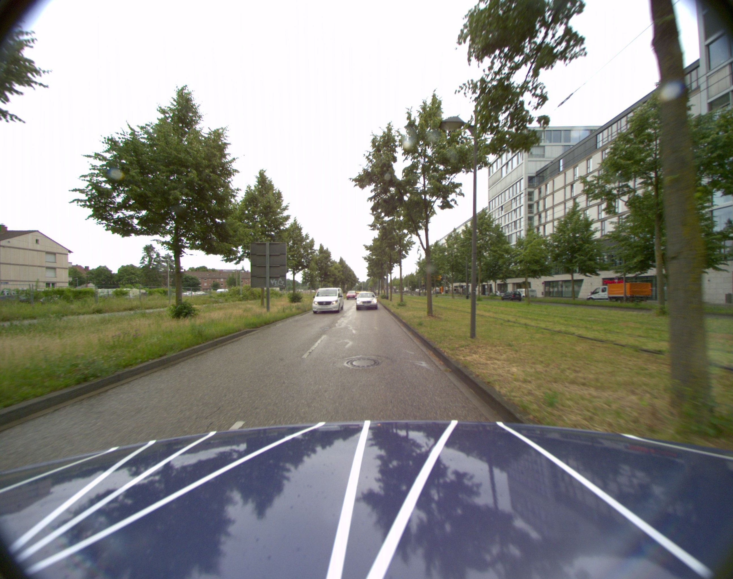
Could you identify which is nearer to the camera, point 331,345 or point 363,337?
point 331,345

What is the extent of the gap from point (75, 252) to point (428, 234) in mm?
73573

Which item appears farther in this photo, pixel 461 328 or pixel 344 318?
pixel 344 318

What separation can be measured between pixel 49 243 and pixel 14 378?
69.4 metres

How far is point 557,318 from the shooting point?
1202cm

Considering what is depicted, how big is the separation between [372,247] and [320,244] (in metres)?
21.0

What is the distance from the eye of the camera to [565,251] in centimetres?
3151

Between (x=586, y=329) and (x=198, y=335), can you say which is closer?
(x=198, y=335)

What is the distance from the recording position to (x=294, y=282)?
3212 cm

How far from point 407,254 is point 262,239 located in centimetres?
1686

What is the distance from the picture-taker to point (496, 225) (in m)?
32.0

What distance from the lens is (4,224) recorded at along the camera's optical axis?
146 ft

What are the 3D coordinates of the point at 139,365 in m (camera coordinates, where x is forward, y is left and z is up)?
(5.43, 4.82, -1.53)

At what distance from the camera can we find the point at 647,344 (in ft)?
21.8

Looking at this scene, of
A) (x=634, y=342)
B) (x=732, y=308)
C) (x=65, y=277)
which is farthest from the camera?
(x=65, y=277)

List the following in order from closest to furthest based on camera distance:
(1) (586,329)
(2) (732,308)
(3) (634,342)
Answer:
1. (3) (634,342)
2. (1) (586,329)
3. (2) (732,308)

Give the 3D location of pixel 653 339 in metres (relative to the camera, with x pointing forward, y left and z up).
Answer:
(7.15, -7.92, -1.31)

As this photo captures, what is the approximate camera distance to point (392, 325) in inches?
456

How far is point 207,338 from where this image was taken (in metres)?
7.82

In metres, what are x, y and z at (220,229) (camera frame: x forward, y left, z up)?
(13.25, 7.58, 3.23)

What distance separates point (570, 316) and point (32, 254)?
76.6 m

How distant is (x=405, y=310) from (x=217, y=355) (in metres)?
11.7

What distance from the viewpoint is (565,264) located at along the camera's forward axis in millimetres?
34117
